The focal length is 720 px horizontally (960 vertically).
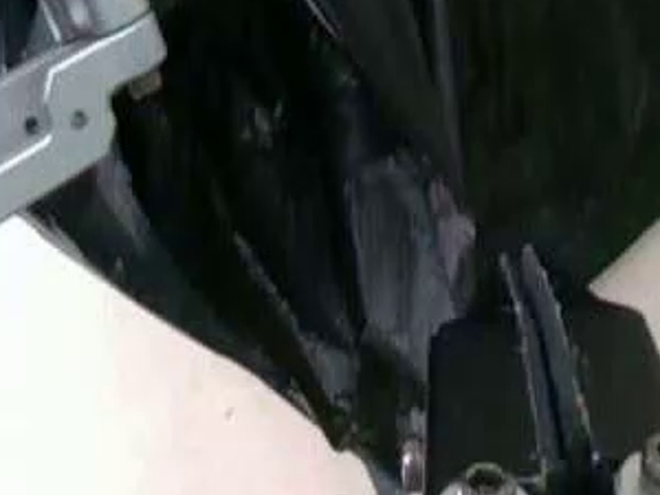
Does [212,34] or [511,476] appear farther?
[212,34]

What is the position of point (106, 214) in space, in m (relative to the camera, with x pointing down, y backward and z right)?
(-0.010, -0.311, -0.090)

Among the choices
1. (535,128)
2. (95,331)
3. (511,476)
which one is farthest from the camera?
(95,331)

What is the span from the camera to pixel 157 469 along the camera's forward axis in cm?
52.8

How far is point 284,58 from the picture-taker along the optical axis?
0.297 m

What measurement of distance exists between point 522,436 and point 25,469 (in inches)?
21.42

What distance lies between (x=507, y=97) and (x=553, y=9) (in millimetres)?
32

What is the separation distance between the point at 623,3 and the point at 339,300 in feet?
0.506

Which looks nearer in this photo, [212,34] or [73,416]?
[212,34]

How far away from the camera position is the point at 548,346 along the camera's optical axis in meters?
0.114

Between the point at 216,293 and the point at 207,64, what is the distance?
76 millimetres

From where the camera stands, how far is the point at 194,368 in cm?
46.9

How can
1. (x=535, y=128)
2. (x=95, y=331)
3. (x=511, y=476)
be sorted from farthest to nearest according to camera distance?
(x=95, y=331), (x=535, y=128), (x=511, y=476)

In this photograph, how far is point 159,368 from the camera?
47.7cm

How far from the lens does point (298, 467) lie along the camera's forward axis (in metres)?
0.489

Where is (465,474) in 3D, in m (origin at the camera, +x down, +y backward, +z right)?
(0.021, -0.088, 0.017)

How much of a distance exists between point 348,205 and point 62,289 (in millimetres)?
231

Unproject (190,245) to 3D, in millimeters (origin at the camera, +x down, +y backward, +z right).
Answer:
(-1, -323, -59)

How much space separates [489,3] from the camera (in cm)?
26.8

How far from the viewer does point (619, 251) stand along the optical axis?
1.025ft

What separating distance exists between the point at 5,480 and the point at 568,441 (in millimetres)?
572

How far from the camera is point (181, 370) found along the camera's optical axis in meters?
0.473

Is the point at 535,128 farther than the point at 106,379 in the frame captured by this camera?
No
